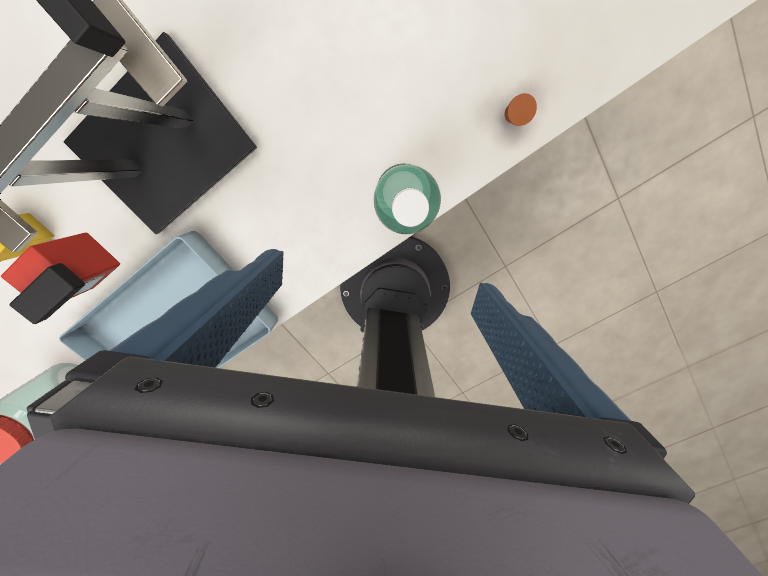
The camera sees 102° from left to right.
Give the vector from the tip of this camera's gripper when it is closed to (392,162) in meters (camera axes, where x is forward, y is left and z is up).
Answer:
(0.297, -0.016, 0.200)

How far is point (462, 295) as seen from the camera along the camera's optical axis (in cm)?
142.4

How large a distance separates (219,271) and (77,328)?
341 mm

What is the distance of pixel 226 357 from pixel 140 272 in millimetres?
215

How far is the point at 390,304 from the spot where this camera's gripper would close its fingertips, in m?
1.066

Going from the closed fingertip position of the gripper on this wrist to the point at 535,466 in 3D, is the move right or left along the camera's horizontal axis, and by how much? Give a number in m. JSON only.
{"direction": "right", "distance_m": 0.033}

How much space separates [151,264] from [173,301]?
3.30 inches

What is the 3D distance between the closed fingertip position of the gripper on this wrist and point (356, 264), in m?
0.369

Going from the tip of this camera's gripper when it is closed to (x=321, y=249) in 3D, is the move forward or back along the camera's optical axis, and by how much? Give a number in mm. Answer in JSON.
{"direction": "forward", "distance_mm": 353}

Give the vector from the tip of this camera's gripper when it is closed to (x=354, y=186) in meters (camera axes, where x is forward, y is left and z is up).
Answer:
(0.311, 0.047, 0.166)

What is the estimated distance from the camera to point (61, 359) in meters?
0.658

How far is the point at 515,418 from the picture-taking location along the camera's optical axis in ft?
0.252

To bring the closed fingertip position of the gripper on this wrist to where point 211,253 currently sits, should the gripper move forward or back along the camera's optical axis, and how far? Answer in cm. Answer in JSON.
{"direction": "forward", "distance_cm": 33.8}

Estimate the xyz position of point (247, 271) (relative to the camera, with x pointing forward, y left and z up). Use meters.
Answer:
(0.157, 0.069, 0.008)

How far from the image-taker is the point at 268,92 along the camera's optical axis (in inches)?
18.46

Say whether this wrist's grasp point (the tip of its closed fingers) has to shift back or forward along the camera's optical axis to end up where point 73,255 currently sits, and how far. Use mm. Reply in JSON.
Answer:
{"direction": "forward", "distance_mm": 52}

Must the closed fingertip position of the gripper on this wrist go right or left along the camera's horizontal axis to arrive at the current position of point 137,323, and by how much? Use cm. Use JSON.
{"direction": "left", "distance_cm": 48.7}

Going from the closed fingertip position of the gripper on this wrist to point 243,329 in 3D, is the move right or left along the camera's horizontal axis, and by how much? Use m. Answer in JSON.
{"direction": "left", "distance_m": 0.065}

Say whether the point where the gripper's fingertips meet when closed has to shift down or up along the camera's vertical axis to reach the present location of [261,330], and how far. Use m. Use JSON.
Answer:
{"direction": "down", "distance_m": 0.087}

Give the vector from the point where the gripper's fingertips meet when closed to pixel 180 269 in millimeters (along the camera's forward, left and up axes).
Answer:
(367, 372, 31)
